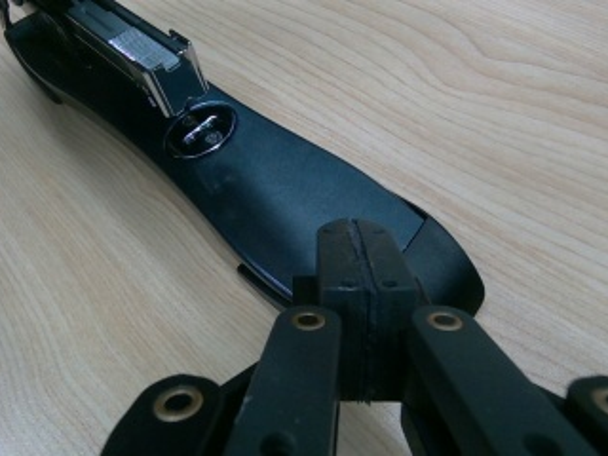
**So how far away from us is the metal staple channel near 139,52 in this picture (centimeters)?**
Approx. 13.3 centimeters

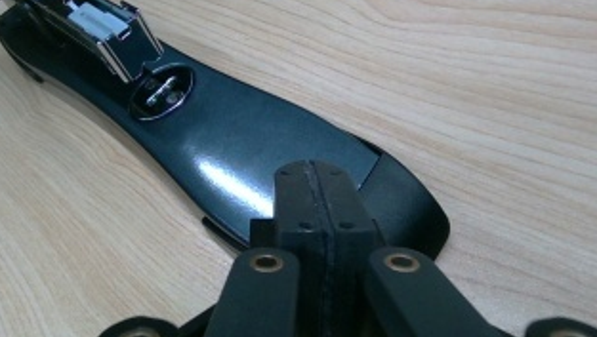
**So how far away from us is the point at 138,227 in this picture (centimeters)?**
Approx. 14.3 centimeters

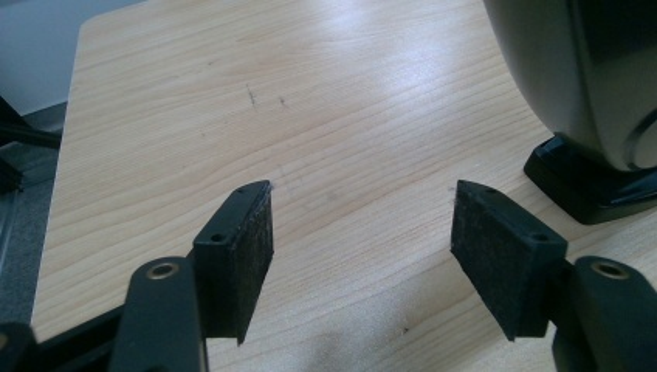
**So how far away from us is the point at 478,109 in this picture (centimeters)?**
Approx. 22.6 centimeters

